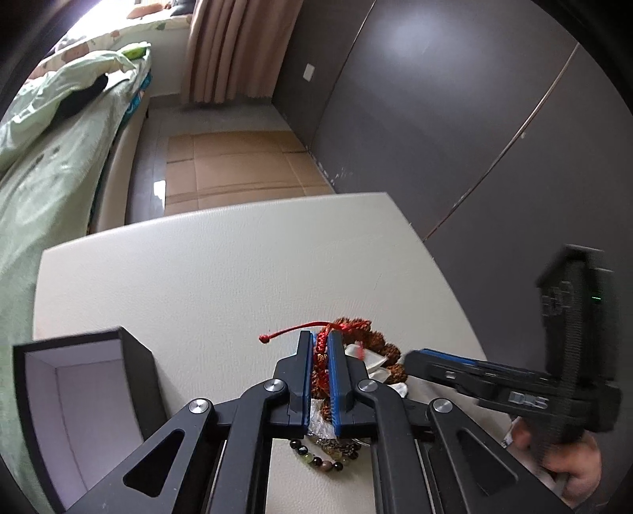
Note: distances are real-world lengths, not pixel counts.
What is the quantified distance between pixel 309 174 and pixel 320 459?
103.9 cm

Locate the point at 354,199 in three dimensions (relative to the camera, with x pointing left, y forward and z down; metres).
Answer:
(-0.044, 0.284, -0.092)

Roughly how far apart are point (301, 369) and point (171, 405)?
11.0 cm

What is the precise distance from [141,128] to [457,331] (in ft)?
5.037

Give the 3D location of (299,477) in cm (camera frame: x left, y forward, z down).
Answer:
(1.3, 12.5, 14.0)

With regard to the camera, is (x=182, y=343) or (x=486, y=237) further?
(x=486, y=237)

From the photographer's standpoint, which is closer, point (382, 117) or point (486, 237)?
point (486, 237)

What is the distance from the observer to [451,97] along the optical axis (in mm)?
440

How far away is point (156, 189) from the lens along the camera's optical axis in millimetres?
727

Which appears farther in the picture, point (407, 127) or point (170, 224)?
point (407, 127)

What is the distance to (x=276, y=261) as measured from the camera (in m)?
0.208

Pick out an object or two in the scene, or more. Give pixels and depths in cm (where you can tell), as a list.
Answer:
- small beads (317, 461): 13.2 cm
- bench (222, 277): 18.5 cm
- floor cardboard (237, 166): 90.5 cm
- box (83, 399)
- red cord bracelet (323, 350)

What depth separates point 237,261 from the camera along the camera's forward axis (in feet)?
0.644

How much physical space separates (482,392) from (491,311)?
54.7cm

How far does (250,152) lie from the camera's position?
3.226ft

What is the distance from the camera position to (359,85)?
693mm

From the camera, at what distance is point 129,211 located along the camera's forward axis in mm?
644

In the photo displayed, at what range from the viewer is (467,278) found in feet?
1.852
